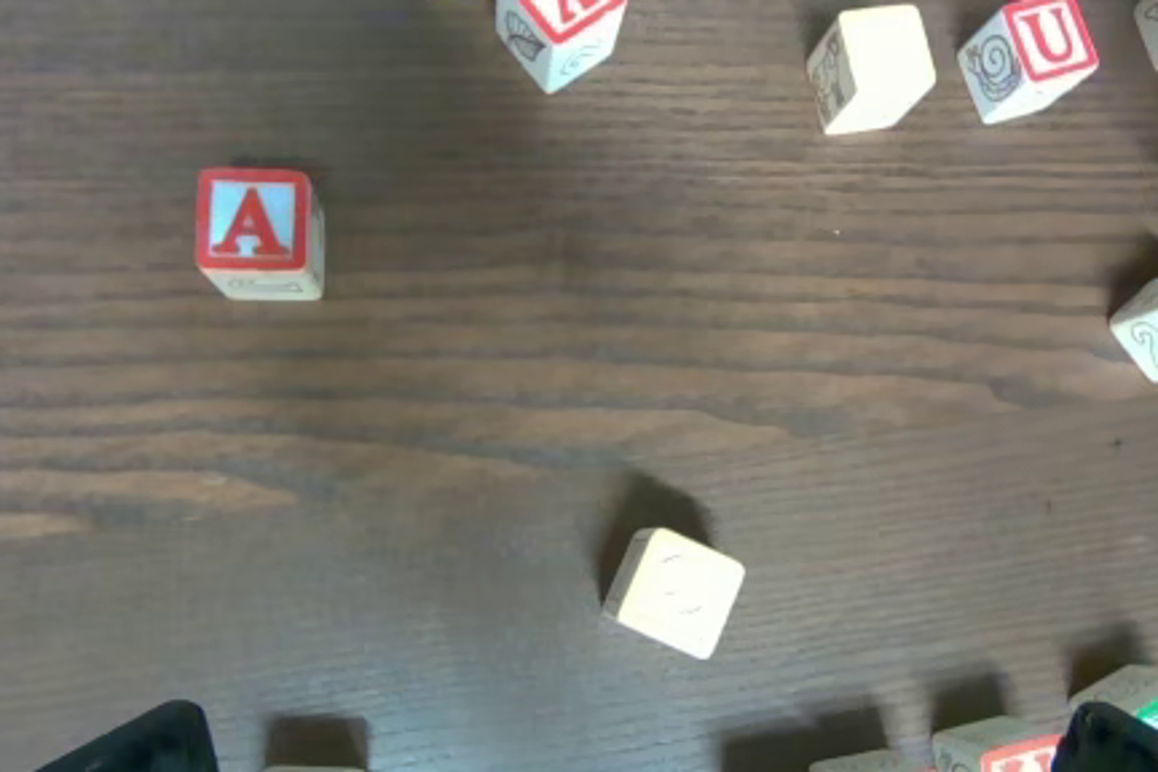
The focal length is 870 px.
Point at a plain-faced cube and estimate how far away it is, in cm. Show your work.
Position in the image: (869, 68)
Edge pixels: (813, 81), (928, 56)
Size in pixels = sqrt((928 - 813)^2 + (81 - 56)^2) = 118 px
True size: about 3.9 cm
Distance = focal length * true size / size in pixels = 870 * 3.9 / 118 = 28.8 cm
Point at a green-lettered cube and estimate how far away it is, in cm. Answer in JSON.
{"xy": [1153, 695], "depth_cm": 28.2}
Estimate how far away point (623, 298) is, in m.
0.294
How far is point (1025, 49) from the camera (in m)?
0.299
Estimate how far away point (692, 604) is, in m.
0.256
